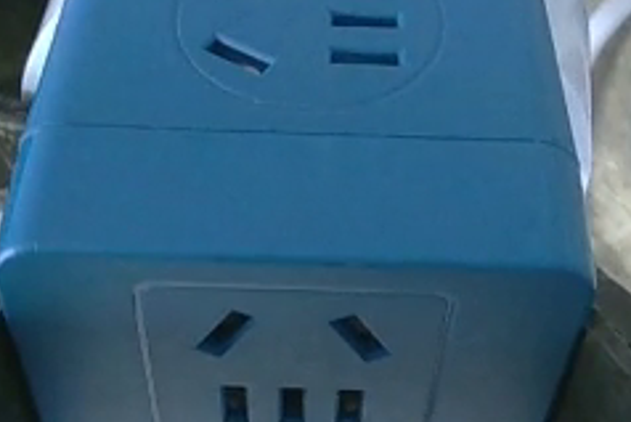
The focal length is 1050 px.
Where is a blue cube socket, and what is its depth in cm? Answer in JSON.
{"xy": [298, 280], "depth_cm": 9.9}
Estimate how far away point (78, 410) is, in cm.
11.6
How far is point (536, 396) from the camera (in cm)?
11.2
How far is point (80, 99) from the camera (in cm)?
11.0
